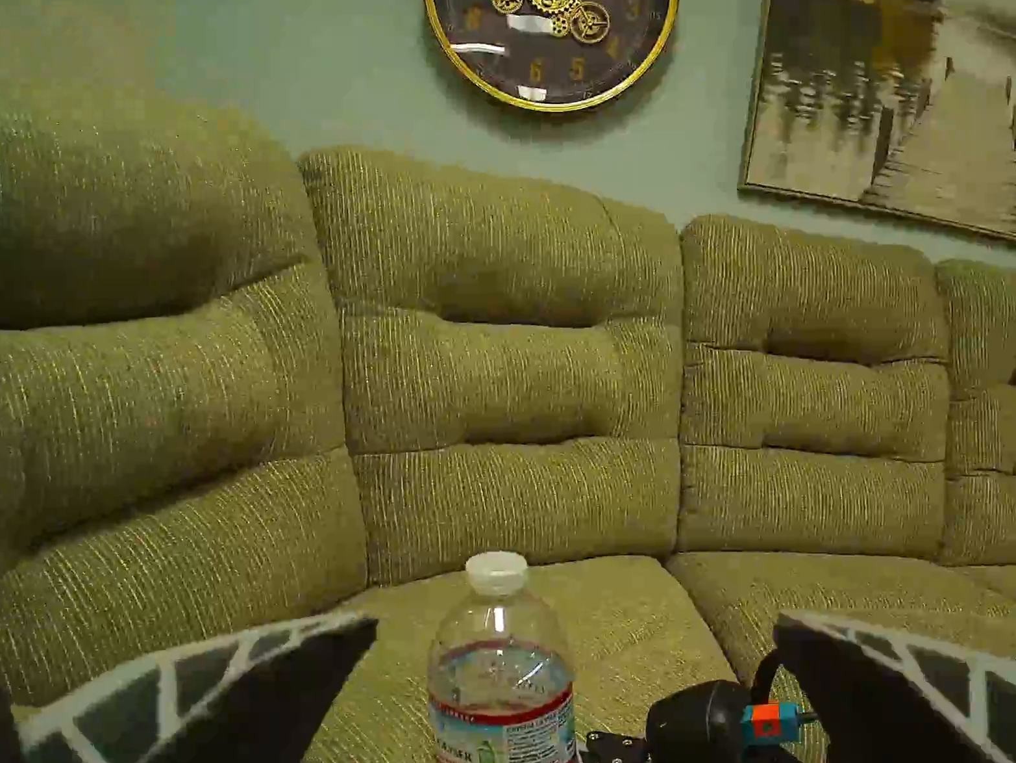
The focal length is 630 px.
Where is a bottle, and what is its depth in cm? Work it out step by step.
Position in the image: (503, 696)
Opposite edges: (436, 750), (574, 741)
Span in the image = sqrt((574 - 436)^2 + (750 - 741)^2) = 138 px
Physical span ≈ 6.2 cm
Distance from the camera = focal length * physical span / span in the image = 630 * 6.2 / 138 = 28.3 cm
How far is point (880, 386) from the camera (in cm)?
128.1
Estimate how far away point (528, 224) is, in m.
1.07
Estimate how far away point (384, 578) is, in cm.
93.9
